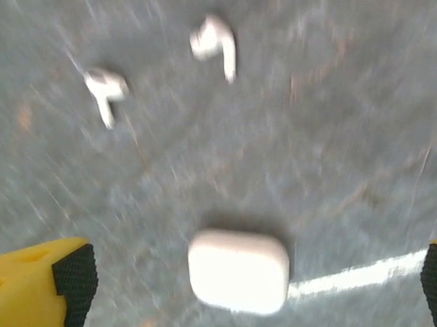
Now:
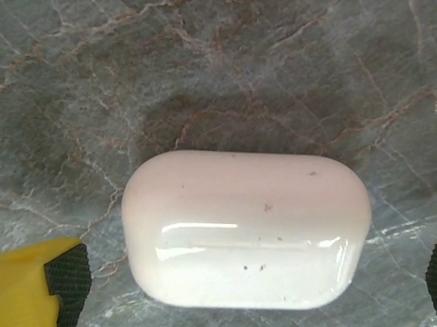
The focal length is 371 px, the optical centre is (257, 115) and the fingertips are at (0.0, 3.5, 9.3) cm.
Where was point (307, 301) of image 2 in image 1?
[263, 311]
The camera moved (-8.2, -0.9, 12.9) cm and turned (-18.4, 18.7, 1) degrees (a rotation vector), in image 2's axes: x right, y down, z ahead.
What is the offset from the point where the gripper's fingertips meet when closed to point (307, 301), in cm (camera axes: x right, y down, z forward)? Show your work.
Same point in image 1: (263, 311)
Lens distortion: small
Without the rotation = (263, 311) rotated by (18.4, -18.7, -1) degrees = (145, 182)
Shift in x = 145 - 307 = -162 px
Pixels from centre = 145 - 257 = -112 px
Depth = (focal length * move right - pixels from centre * move ahead) / shift = (371 * (-8.2) - (-112) * 12.9) / (-162) = (-3042.2 - (-1444.8)) / (-162) = -1597.4 / (-162) = 9.9 cm
Right of the camera = (x - centre x) * depth / focal length = (307 - 257) * 9.9 / 371 = 1.3 cm
Down from the camera = (y - centre y) * depth / focal length = (301 - 115) * 9.9 / 371 = 5.0 cm
From the fingertips = (right, down, depth) - fingertips = (1.3, 5.0, 9.9) - (0.0, 3.5, 9.3) = (1.3, 1.5, 0.6) cm
Would closing now pinch that exact spot? maybe
